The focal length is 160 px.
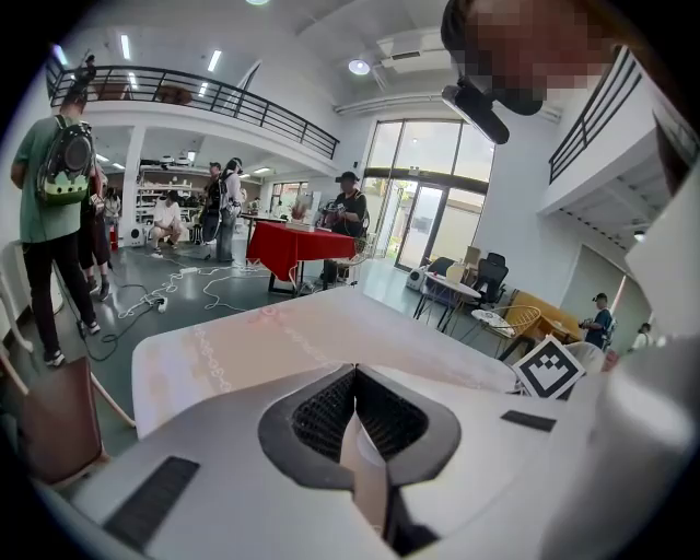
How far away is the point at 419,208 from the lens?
388.4cm

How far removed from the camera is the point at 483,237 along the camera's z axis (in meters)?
2.96

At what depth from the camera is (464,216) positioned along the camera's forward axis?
129.95 inches

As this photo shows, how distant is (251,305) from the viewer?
1.39 meters

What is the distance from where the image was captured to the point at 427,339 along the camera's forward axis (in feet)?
1.37

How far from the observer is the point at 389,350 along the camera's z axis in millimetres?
355

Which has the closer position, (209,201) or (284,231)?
(284,231)

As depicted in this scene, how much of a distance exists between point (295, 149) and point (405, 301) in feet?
15.04

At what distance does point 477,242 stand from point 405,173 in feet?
8.36

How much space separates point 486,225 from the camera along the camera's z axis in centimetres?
289.1

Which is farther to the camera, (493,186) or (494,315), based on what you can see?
(493,186)

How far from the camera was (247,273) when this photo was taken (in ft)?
6.50

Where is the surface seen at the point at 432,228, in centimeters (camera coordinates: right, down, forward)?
(198.3, -136.0, 375.4)

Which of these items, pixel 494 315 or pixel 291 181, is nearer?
pixel 494 315

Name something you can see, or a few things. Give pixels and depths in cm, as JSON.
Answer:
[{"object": "tablecloth", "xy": [273, 334], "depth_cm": 31.3}, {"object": "red-covered table", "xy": [287, 244], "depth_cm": 114.9}]

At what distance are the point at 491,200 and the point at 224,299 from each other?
15.791 ft

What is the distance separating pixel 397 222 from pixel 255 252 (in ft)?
12.89

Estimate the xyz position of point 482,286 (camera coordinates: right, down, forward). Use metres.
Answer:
(2.199, 0.053, 2.372)
